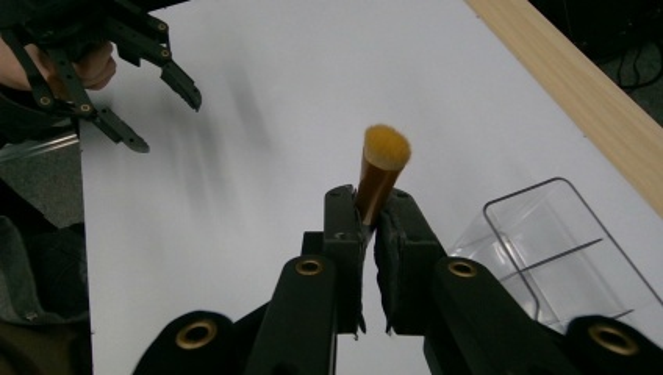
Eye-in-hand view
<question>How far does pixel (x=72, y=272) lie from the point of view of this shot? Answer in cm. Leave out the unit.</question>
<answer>38.1</answer>
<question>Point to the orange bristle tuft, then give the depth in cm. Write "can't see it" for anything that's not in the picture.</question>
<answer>(x=387, y=146), 7.0 cm</answer>
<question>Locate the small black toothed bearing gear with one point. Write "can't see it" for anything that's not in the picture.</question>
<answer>can't see it</answer>
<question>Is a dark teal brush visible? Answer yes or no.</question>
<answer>No.</answer>
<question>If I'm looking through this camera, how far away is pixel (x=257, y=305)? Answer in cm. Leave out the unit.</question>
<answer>29.1</answer>
